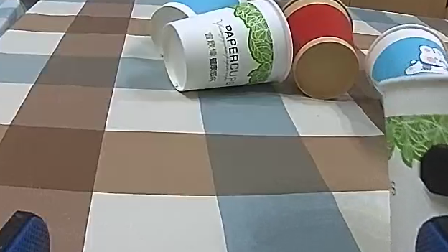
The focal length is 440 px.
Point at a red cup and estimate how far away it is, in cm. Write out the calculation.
Location: (324, 67)
Endpoints: (293, 49), (353, 42)
Apparent span = √((353 − 293)² + (49 − 42)²) = 60 px
Actual span ≈ 5.4 cm
Distance = focal length × actual span ÷ apparent span = 440 × 5.4 ÷ 60 = 39.6 cm
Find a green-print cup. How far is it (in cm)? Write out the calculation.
Location: (241, 44)
Endpoints: (222, 9), (232, 86)
Apparent span = √((232 − 222)² + (86 − 9)²) = 78 px
Actual span ≈ 6.6 cm
Distance = focal length × actual span ÷ apparent span = 440 × 6.6 ÷ 78 = 37.2 cm
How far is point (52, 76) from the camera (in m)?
0.381
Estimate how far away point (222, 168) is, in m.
0.288
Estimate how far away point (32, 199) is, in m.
0.232
